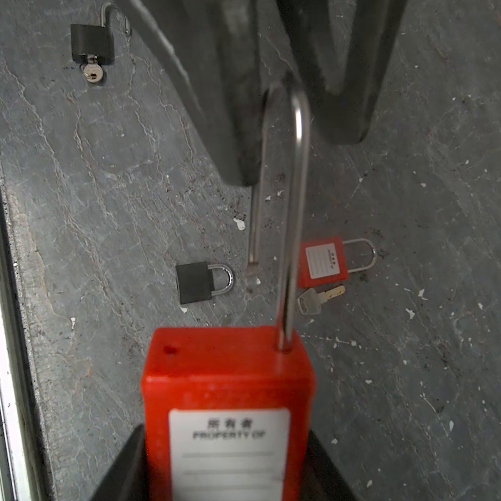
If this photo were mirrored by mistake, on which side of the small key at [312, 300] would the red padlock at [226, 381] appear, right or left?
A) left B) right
B
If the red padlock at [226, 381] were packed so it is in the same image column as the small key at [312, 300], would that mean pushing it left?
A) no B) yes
A
